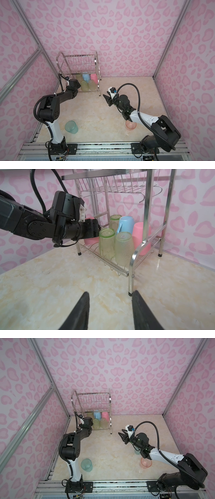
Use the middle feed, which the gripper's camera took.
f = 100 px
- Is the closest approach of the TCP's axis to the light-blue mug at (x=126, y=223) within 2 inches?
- no
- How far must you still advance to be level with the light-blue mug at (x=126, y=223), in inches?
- 13.8 inches
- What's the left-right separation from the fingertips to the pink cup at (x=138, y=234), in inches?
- right by 4.3 inches
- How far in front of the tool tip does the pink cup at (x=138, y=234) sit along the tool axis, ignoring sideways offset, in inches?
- 10.8 inches
